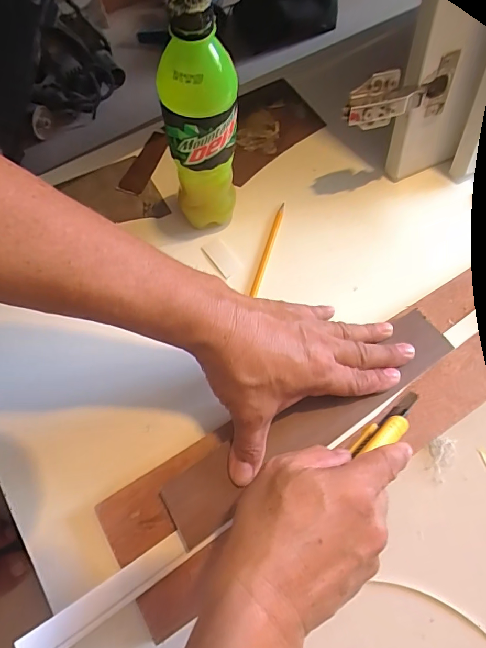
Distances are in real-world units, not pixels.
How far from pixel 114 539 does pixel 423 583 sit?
1.082ft

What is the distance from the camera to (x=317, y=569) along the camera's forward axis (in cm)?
22.8

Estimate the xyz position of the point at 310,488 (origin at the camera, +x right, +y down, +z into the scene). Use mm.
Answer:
(39, 96, 242)

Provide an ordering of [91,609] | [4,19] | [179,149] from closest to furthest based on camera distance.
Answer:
1. [91,609]
2. [179,149]
3. [4,19]

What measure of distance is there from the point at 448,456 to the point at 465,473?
0.03m

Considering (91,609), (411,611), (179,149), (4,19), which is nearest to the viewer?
(91,609)

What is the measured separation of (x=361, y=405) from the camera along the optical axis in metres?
0.35

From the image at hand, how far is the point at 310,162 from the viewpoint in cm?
49.9

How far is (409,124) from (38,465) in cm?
49.6

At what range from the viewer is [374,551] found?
0.24m

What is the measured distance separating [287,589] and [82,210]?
237 millimetres

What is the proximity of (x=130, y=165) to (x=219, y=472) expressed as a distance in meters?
0.37

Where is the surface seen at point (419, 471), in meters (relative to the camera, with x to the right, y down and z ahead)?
(0.204, 0.171, 0.482)

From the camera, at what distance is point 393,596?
1.425ft

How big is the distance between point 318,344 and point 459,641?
1.187 ft

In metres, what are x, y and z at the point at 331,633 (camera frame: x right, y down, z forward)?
(0.090, 0.317, 0.426)

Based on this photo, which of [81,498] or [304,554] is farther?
[81,498]

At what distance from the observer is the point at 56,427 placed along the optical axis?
390mm

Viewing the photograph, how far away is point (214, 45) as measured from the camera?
0.30 metres

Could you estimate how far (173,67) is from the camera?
300mm

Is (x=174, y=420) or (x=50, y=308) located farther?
(x=174, y=420)

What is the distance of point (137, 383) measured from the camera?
15.71 inches

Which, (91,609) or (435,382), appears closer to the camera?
(91,609)
